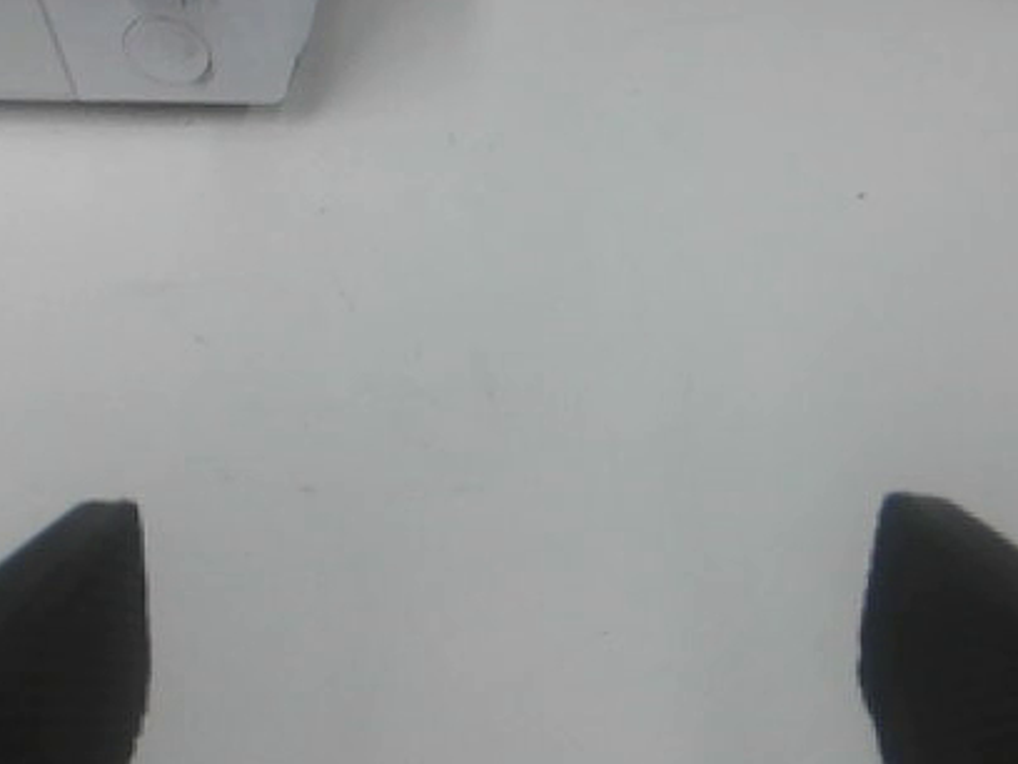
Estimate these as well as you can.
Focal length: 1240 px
If the round button at 163,48 gets towed away from the middle of the image, which side goes last, right or left?
right
Ignoring the half of the frame that the round button at 163,48 is missing from, which half remains to look at, right or left?
left
